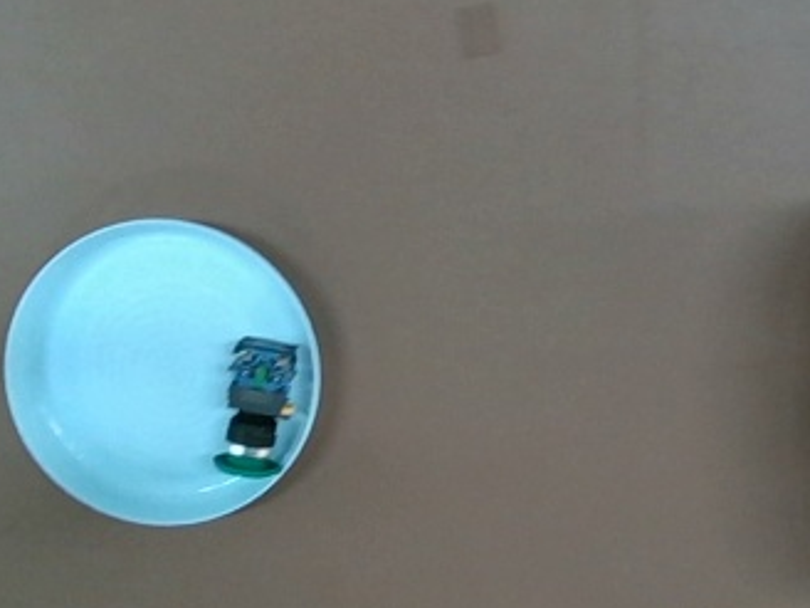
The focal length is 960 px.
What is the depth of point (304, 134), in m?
0.568
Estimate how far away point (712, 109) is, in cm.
57.1
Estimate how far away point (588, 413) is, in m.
0.594
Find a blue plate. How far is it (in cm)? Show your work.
Position in the image: (127, 327)
Endpoints: (6, 373), (319, 373)
Size in pixels = 319 - 6 = 313 px
Real size ~ 18.7 cm
Distance from the camera = focal length * real size / size in pixels = 960 * 18.7 / 313 = 57.4 cm
